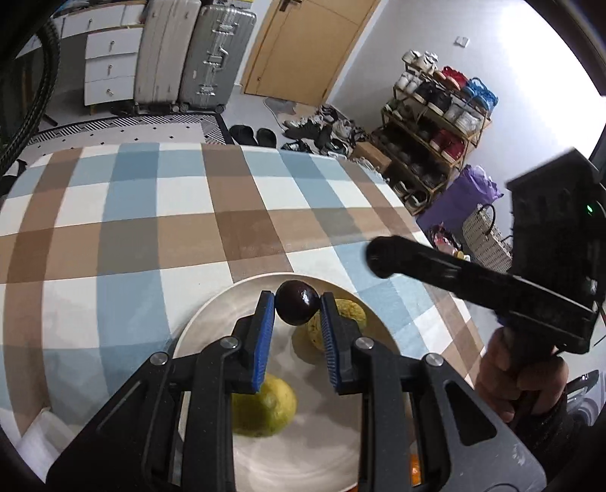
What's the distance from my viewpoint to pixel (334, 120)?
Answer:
2209 mm.
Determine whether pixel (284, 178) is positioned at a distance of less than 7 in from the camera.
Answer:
Nope.
